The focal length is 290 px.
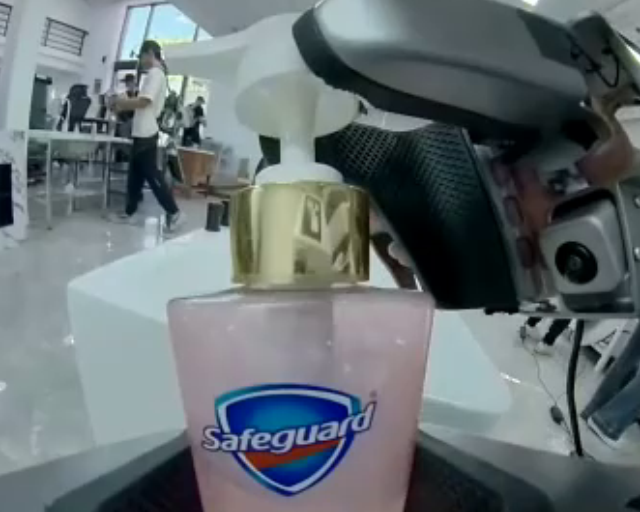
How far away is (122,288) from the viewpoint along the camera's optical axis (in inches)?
15.40

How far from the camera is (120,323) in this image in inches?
14.16

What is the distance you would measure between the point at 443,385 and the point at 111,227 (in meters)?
2.699

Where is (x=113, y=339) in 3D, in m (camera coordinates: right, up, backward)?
(-0.312, -0.121, -0.369)

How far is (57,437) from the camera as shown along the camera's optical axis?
0.528m

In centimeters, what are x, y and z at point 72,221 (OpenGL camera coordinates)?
(-214.9, 35.4, -207.7)

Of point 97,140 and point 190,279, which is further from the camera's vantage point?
point 97,140

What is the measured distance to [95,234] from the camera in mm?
1942

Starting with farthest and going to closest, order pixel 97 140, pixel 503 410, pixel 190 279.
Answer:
1. pixel 97 140
2. pixel 190 279
3. pixel 503 410

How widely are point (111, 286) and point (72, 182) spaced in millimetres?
2804

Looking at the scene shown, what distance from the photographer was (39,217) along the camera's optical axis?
1952mm

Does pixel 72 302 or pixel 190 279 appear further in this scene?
pixel 190 279

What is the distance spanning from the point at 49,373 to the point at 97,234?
5.254 ft

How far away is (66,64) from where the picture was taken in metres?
5.243

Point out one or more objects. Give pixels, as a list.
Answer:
- bottle [298,449]

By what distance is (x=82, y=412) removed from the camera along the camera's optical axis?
0.639m

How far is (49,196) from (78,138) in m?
0.578

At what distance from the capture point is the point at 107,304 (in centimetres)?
35.4
